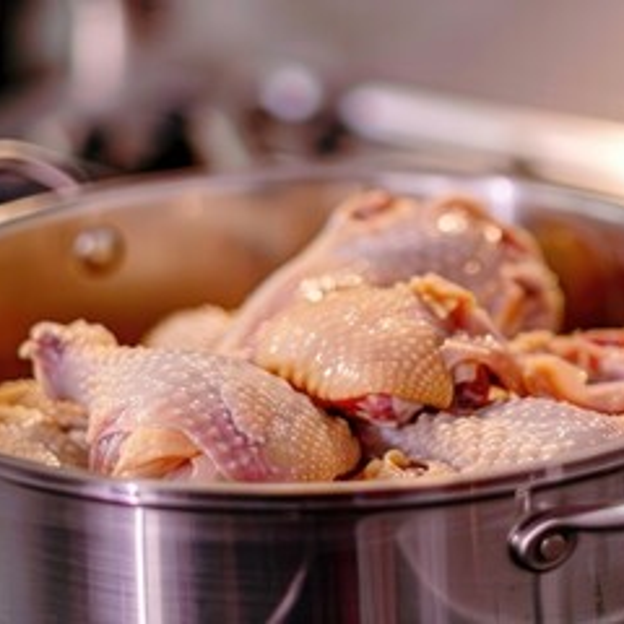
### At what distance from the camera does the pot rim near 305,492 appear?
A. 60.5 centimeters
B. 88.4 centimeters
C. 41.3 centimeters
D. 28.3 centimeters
B.

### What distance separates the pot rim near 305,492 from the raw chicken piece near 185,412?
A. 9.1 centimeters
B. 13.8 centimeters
A.

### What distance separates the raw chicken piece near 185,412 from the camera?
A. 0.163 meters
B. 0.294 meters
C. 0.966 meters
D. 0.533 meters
C.

